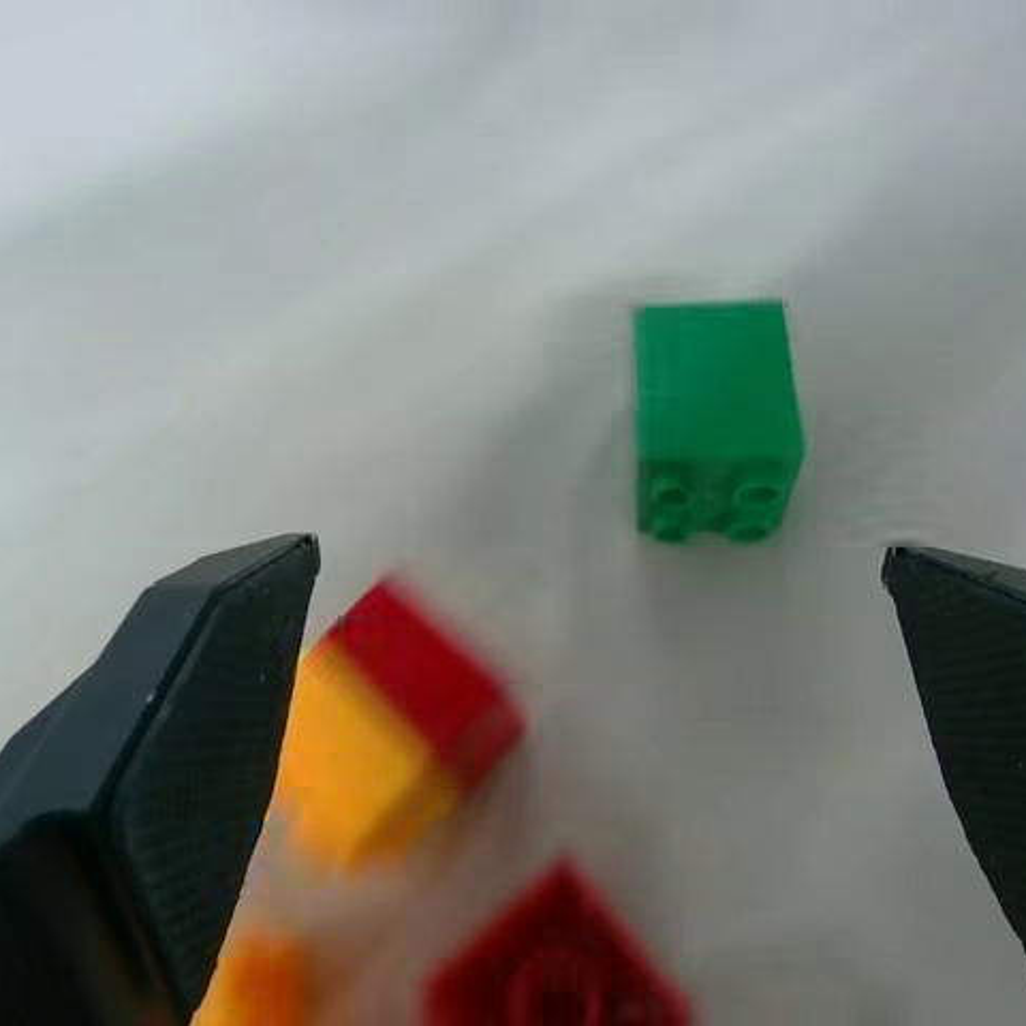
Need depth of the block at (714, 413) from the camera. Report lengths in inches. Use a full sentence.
From the lens, the block at (714, 413) is about 6.6 in away.
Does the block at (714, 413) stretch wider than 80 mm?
No.
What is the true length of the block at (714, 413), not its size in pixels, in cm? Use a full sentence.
The span of the block at (714, 413) along its longest direction is 5.0 cm.
